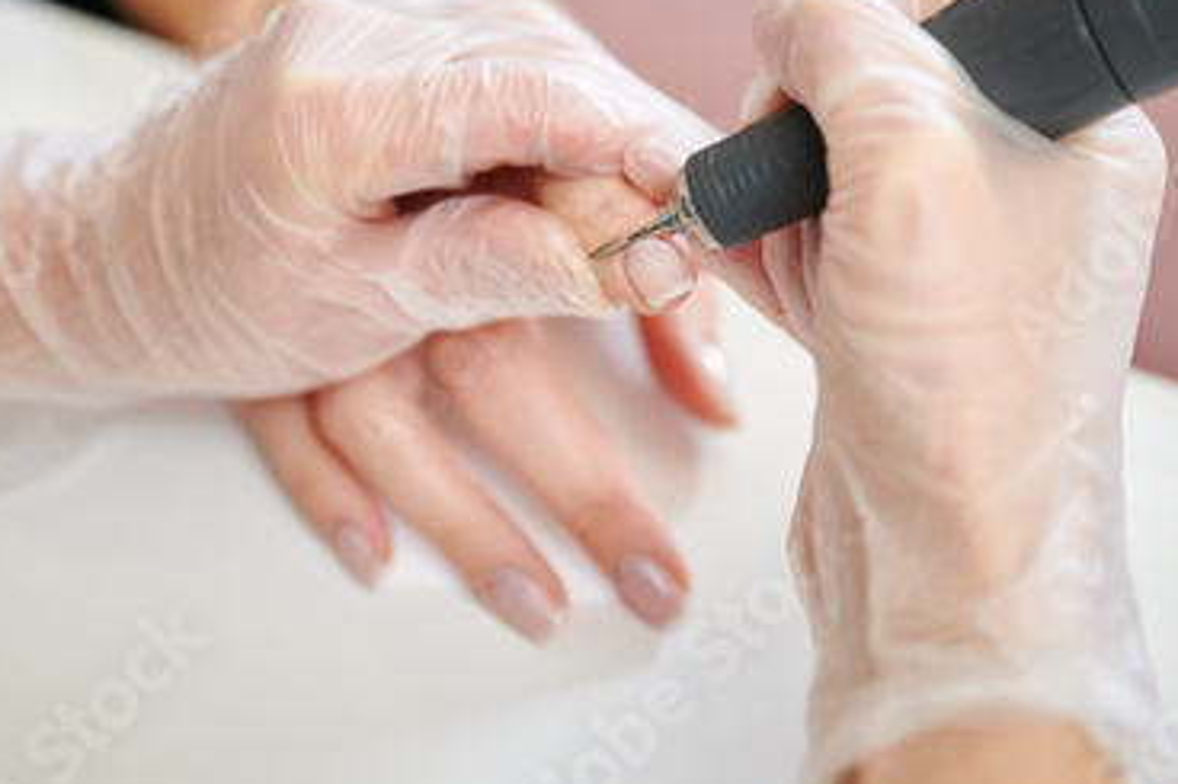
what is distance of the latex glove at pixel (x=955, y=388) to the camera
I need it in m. 0.384 m.
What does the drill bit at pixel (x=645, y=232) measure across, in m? 0.002 m.
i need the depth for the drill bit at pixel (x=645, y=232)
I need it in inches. 17.0 in.
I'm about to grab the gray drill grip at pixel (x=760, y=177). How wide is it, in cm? 2.1 cm.
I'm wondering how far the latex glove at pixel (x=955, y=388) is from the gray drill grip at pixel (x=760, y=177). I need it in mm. 61 mm.
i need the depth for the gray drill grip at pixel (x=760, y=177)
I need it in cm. 40.5 cm.
